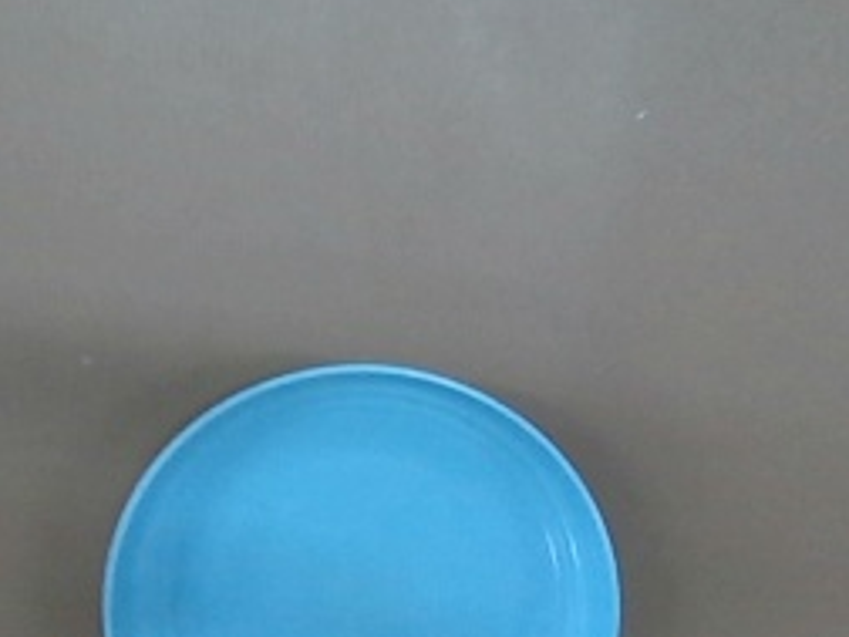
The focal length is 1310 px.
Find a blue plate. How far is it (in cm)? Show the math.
Location: (362, 588)
Edges: (106, 608), (618, 608)
Size in the image = 618 - 106 = 512 px
Physical size ≈ 19.7 cm
Depth = focal length * physical size / size in the image = 1310 * 19.7 / 512 = 50.4 cm
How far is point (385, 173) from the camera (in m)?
0.493
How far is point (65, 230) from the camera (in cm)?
49.7
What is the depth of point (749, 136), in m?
0.491
